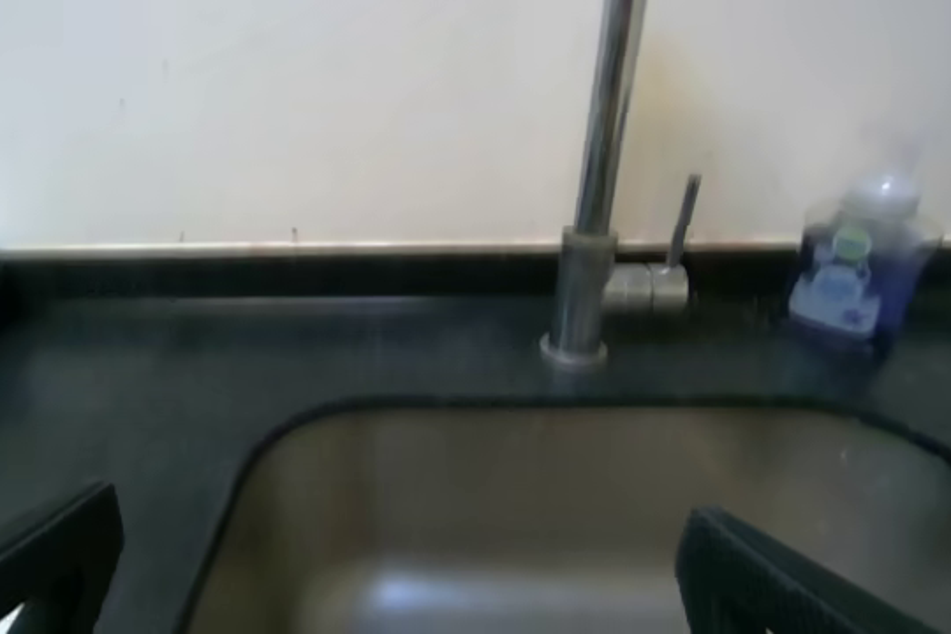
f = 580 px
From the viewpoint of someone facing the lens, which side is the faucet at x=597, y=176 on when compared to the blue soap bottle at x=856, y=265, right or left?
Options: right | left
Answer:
right
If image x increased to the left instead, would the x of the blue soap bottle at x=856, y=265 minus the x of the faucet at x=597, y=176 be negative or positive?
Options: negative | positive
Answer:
negative
